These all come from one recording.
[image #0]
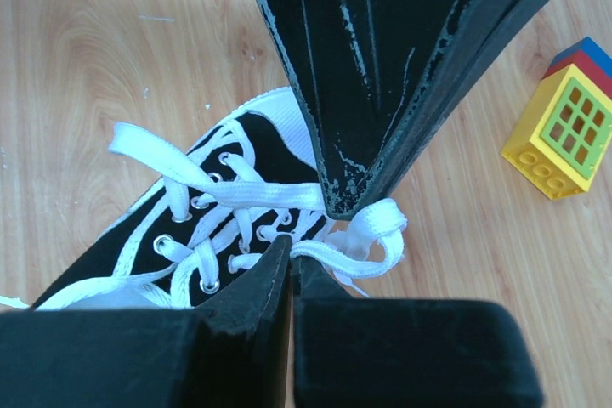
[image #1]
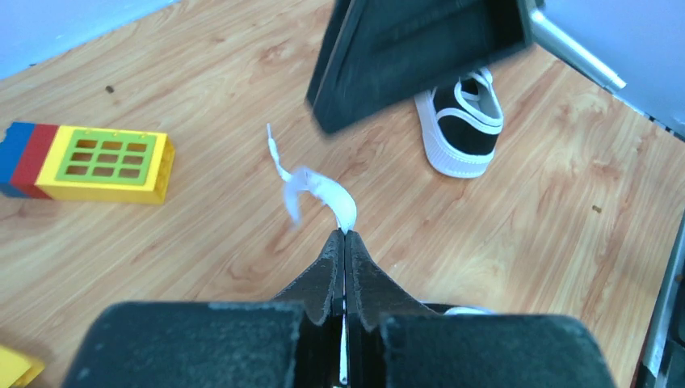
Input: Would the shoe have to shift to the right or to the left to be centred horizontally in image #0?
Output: right
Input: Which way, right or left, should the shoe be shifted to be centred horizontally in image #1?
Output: left
